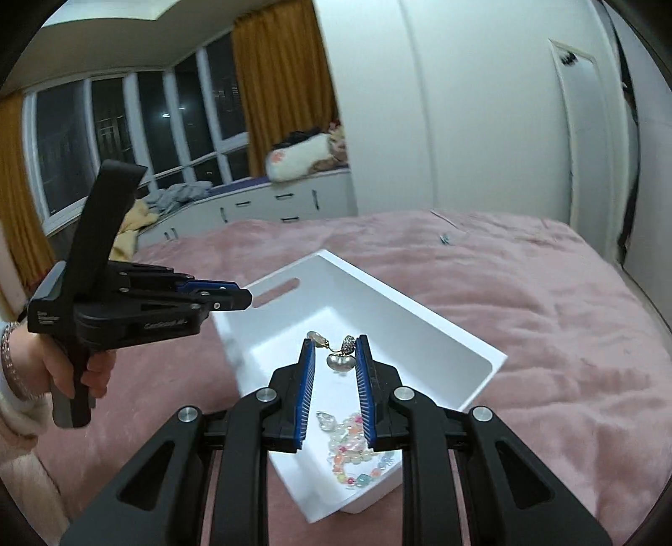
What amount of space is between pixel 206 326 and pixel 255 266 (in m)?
0.196

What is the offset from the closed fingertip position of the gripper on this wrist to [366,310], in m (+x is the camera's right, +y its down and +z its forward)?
(0.036, 0.001, 0.184)

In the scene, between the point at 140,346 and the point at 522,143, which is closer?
the point at 140,346

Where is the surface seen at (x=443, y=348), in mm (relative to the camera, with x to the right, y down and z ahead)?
(96, 62, 212)

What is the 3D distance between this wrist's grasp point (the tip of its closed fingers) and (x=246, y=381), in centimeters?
11.8

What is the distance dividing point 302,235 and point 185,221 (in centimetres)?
163.5

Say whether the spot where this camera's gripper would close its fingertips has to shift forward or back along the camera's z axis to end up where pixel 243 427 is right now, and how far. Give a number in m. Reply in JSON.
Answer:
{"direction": "back", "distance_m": 0.068}

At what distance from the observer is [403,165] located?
1085mm

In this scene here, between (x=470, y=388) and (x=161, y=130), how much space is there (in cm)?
319.3

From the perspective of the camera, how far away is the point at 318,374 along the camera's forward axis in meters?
0.314

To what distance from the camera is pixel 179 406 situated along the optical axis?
27.3cm

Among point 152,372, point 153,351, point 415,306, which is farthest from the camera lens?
point 153,351

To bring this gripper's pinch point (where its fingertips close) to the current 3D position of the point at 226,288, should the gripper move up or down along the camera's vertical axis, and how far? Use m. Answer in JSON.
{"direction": "up", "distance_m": 0.028}

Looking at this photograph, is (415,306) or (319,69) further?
(319,69)

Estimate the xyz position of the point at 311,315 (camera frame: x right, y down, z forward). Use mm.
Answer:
(-40, 57, 411)

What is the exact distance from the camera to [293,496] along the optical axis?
11.5 cm

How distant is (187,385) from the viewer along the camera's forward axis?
0.301 m

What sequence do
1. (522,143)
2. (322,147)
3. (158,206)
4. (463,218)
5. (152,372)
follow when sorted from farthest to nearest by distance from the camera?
(158,206) > (322,147) > (522,143) > (463,218) > (152,372)

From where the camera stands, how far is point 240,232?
72.4cm

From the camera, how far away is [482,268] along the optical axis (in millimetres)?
403

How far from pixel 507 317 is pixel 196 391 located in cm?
44.7

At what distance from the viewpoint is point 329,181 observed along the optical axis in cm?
151.8

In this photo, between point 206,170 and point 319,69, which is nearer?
point 319,69

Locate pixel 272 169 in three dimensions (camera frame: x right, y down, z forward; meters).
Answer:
(-0.410, -0.715, 1.529)

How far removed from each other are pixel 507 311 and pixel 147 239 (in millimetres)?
1978

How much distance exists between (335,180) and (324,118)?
617mm

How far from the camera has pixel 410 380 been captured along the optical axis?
27.6 centimetres
